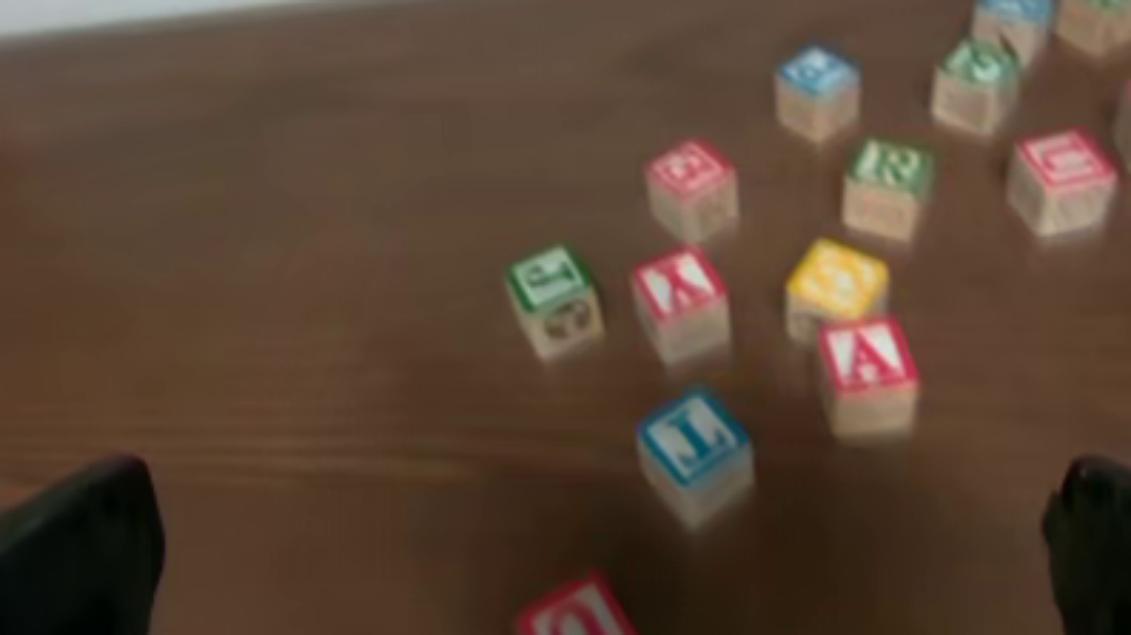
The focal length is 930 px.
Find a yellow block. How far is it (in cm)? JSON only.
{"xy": [838, 280], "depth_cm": 35.8}
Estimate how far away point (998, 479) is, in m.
0.324
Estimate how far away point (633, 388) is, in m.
0.372
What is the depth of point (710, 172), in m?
0.409
